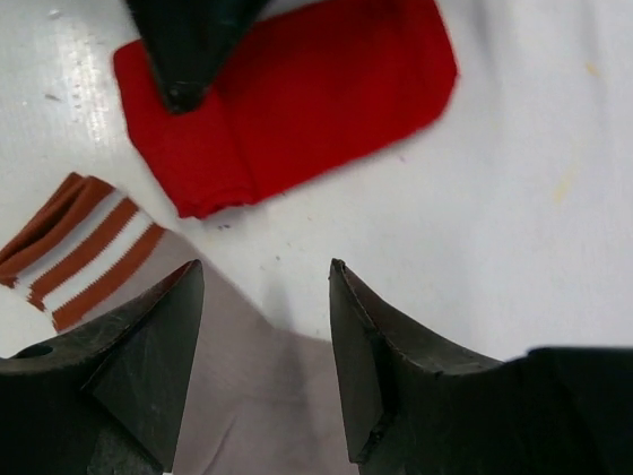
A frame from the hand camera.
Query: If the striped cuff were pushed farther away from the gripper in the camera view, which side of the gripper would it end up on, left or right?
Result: left
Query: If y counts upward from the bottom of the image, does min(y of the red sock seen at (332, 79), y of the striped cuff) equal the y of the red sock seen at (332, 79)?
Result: no
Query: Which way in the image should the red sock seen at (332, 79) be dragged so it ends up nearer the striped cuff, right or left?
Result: left
